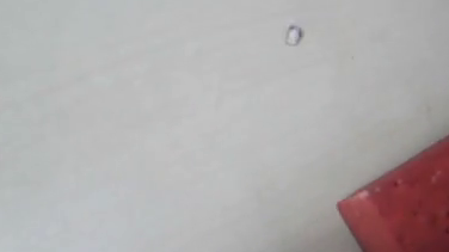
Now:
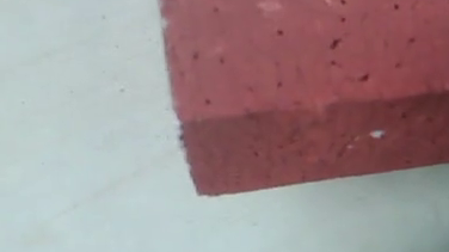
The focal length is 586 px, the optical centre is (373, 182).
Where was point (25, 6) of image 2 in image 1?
out of view
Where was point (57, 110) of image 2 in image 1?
out of view
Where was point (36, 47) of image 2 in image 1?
out of view
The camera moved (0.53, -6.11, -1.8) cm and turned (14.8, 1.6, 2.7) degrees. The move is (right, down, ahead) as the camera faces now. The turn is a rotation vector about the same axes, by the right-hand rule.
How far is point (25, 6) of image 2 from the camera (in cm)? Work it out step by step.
Match in image 1: out of view, so can't triangulate
Depth ≈ 21.1 cm
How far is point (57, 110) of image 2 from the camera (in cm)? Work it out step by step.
Match in image 1: out of view, so can't triangulate
Depth ≈ 20.0 cm
